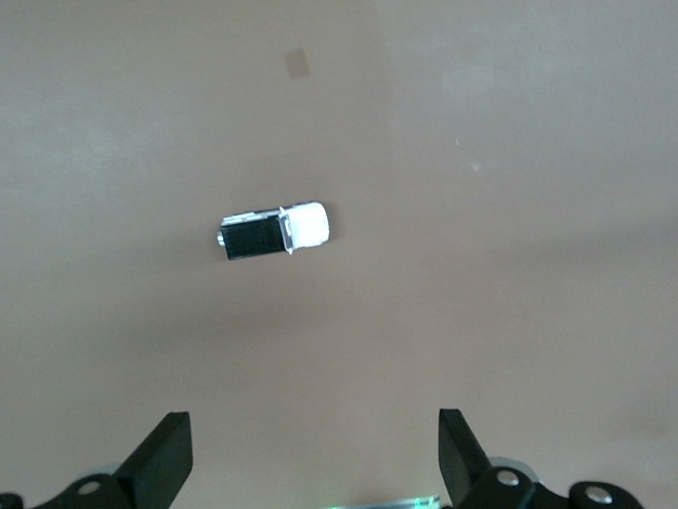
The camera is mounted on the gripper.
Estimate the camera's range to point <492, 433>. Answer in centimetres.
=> 61.2 cm
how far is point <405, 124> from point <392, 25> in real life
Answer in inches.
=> 4.3 in
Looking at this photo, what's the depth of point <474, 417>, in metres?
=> 0.605 m
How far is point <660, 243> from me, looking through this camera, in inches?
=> 20.9 in
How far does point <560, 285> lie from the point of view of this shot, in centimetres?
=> 55.0 cm
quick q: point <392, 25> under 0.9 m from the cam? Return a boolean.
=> True
